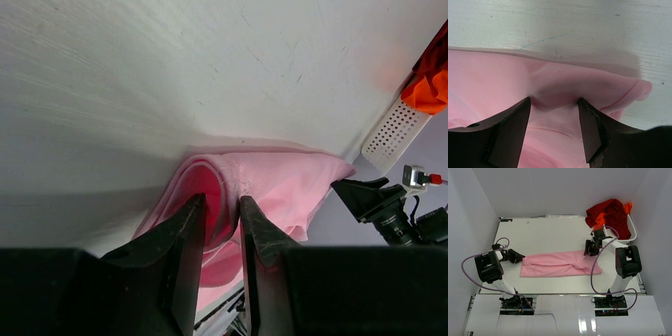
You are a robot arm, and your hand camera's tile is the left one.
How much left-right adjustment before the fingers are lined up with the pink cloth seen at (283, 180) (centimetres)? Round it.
5 cm to the right
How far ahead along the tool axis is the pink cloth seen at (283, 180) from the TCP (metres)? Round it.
0.09 m
